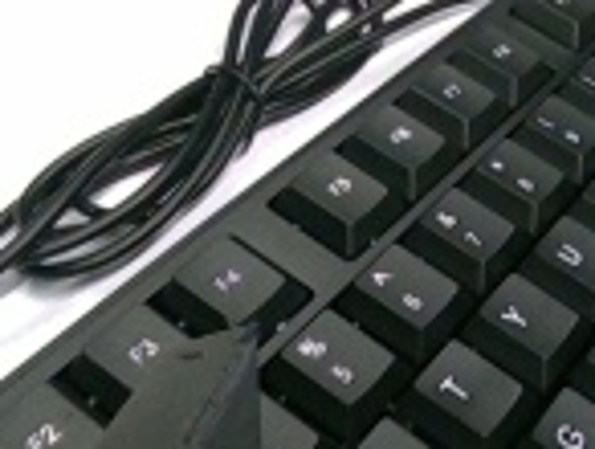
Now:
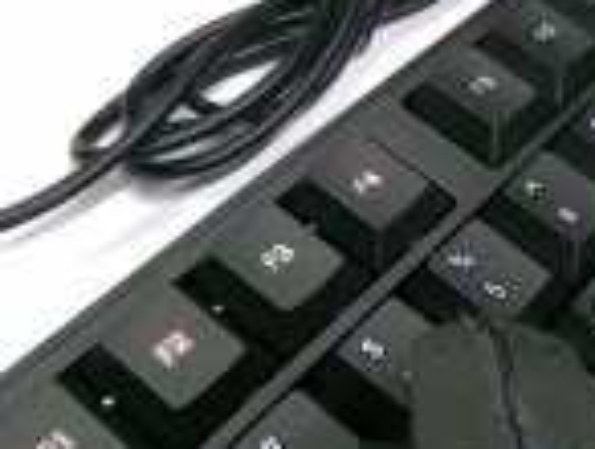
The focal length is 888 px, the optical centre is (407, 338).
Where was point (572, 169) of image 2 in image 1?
[419, 259]
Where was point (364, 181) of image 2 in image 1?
[226, 280]
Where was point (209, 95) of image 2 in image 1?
[97, 200]
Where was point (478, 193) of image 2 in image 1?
[334, 285]
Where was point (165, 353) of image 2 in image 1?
[36, 444]
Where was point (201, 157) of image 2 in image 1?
[88, 258]
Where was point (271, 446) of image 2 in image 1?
out of view
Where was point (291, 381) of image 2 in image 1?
out of view
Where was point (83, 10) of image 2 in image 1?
out of view
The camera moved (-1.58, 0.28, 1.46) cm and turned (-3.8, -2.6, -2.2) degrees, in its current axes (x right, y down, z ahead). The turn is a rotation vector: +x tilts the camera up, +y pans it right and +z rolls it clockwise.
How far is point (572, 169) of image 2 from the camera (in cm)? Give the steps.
In image 1: (419, 259)
Lens distortion: small
Without the rotation = (419, 259) rotated by (3.8, 2.6, 2.2) degrees = (464, 200)
Parallax in x = 464 - 572 = -108 px
Pixels from centre = 464 - 407 = 57 px
Depth = (focal length * move right - pixels from centre * move ahead) / parallax = (888 * (-1.58) - 57 * 1.46) / (-108) = (-1403.04 - 83.22) / (-108) = -1486.26 / (-108) = 13.8 cm
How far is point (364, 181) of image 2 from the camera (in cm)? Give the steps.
In image 1: (226, 280)
Lens distortion: small
Without the rotation = (226, 280) rotated by (3.8, 2.6, 2.2) degrees = (270, 215)
Parallax in x = 270 - 364 = -94 px
Pixels from centre = 270 - 407 = -137 px
Depth = (focal length * move right - pixels from centre * move ahead) / parallax = (888 * (-1.58) - (-137) * 1.46) / (-94) = (-1403.04 - (-200.02)) / (-94) = -1203.02 / (-94) = 12.8 cm
